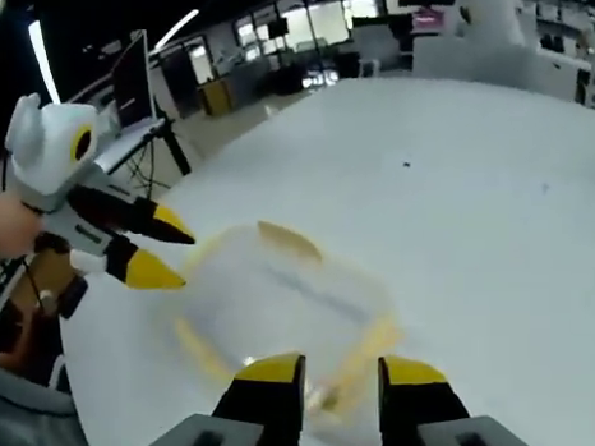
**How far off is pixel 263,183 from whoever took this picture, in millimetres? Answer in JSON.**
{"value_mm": 456}

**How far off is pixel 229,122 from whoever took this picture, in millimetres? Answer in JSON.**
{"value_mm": 4139}

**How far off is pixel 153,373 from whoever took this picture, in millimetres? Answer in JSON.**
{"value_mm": 233}

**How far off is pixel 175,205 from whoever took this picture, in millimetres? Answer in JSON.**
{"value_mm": 522}

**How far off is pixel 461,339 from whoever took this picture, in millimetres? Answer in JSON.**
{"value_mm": 168}

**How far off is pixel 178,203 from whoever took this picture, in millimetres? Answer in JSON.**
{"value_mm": 520}

